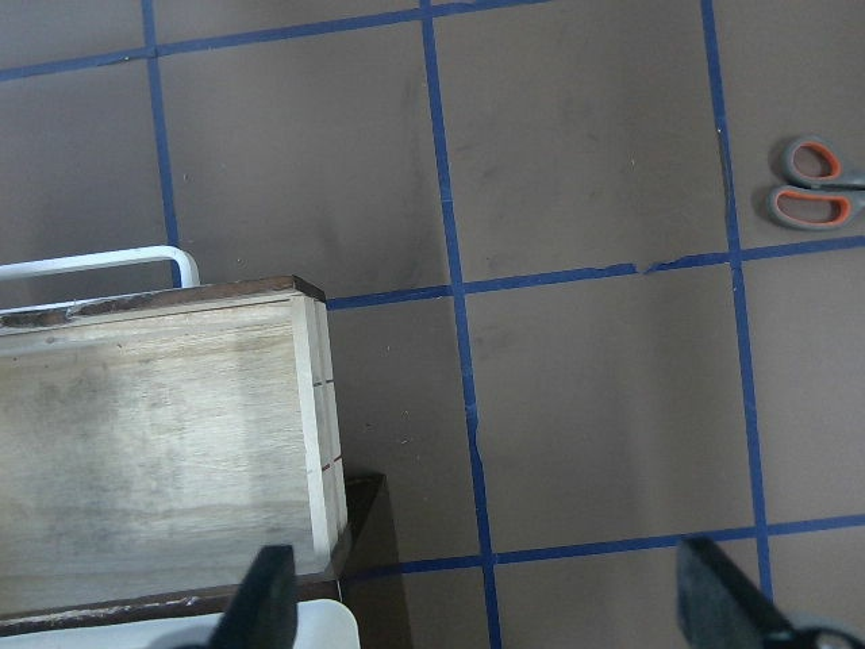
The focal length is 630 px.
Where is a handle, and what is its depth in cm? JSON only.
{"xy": [845, 203], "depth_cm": 52.6}
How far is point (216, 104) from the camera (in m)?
0.548
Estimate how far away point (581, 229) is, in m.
0.541
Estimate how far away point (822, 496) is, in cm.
54.0
